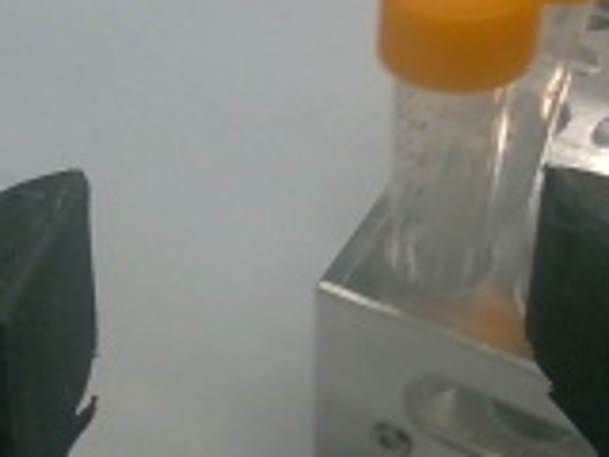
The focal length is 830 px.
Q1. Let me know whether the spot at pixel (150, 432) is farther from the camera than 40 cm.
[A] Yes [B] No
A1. [B]

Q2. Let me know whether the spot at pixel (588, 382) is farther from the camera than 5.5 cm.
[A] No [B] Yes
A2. [B]

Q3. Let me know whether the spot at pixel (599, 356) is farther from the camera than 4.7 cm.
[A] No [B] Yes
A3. [B]

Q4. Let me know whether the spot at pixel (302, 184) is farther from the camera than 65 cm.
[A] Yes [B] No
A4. [B]

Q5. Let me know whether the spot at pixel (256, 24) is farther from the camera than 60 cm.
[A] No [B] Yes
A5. [A]

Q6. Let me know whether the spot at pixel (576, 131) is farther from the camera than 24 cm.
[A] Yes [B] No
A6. [B]

